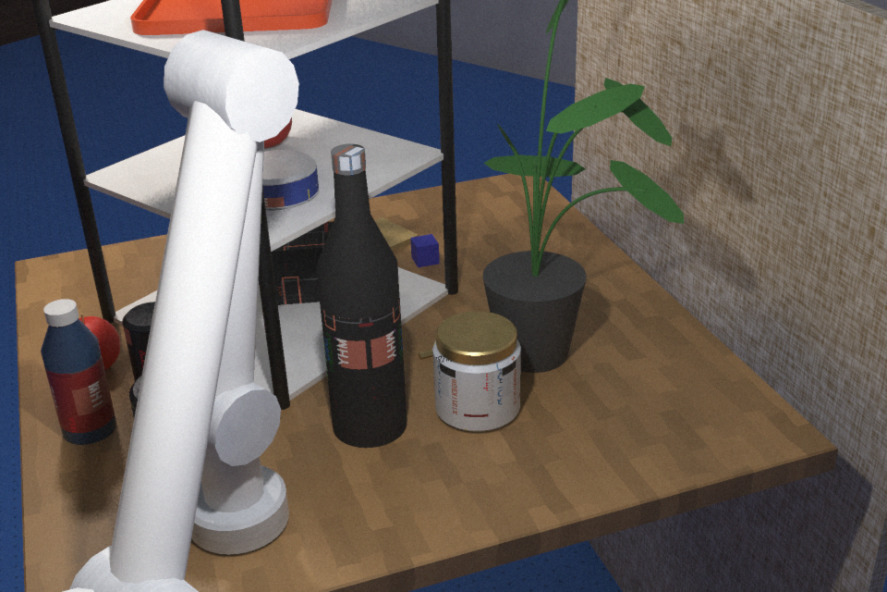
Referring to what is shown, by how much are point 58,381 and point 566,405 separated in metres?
0.509

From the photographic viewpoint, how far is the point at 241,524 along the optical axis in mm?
930

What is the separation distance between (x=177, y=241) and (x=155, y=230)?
7.771 ft

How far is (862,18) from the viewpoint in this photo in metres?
1.000

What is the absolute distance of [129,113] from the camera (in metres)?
3.873

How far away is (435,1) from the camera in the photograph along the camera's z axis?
1.139 metres

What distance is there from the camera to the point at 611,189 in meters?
1.066

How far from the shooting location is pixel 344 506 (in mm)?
997

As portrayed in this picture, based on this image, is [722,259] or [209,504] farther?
[722,259]

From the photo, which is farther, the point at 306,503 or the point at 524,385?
the point at 524,385

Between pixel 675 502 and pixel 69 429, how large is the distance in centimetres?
59.8

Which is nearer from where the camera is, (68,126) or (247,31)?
(247,31)

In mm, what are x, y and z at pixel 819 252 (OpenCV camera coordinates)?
(394, -46, 1131)

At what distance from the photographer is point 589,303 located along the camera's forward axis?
1295 mm

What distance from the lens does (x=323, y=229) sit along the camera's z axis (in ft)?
4.293

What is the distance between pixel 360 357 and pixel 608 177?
676 mm

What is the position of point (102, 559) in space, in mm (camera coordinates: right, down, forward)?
(-238, 183, 753)
